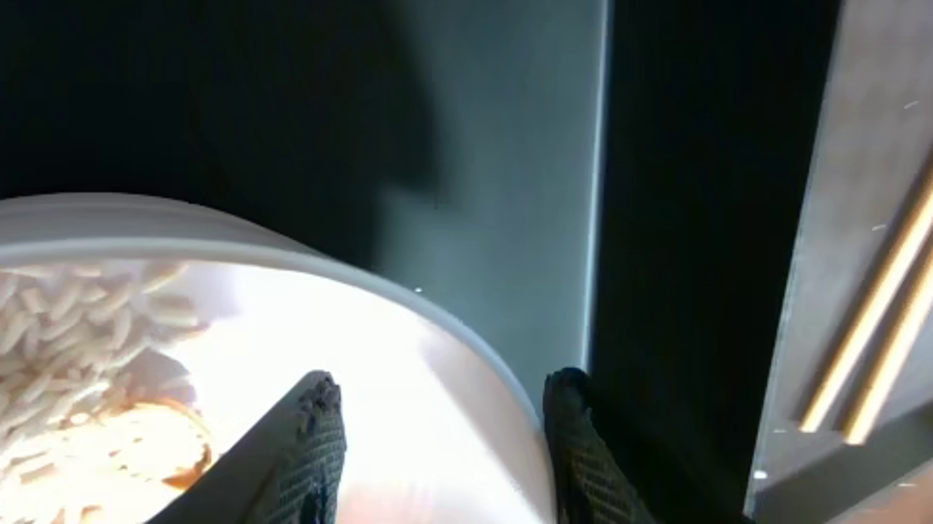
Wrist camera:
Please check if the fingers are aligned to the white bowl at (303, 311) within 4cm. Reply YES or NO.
YES
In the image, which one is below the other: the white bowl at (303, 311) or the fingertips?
the fingertips
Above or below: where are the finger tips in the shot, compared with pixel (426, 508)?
above
